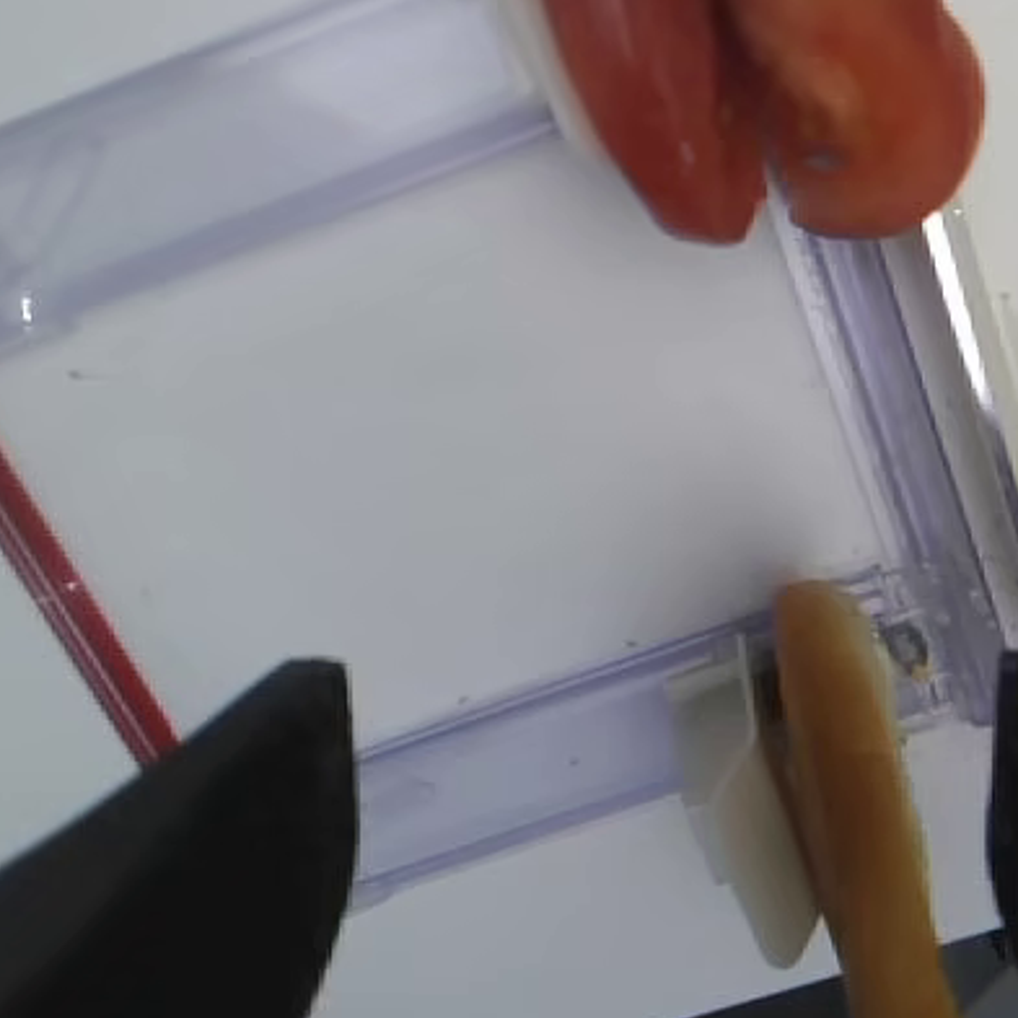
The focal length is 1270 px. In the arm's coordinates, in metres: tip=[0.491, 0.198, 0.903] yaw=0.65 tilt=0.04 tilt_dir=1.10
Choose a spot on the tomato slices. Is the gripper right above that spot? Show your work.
Tomato slices: pixel (749, 45)
Going straight down, the gripper lands at: (640, 363)
Gap right in the picture ≈ 0.015 m
Gap up in the picture ≈ 0.060 m
Picture right, in the arm's axes = (cos(yaw), sin(yaw)) = (cos(0.65), sin(0.65)) = (0.796, 0.605)
Picture up, in the arm's axes = (-sin(yaw), cos(yaw)) = (-0.605, 0.796)
Move = gap right × picture right + gap up × picture up = 0.015 × (0.796, 0.605) + 0.060 × (-0.605, 0.796) = (-0.024, 0.057) m
Target = tip + move = (0.491, 0.198) + (-0.024, 0.057) = (0.467, 0.255) m
Distance to move = √((-0.024)² + 0.057²) = 0.062 m
Lined up (within 0.02 m)? 0.062 ≥ 0.02, so no
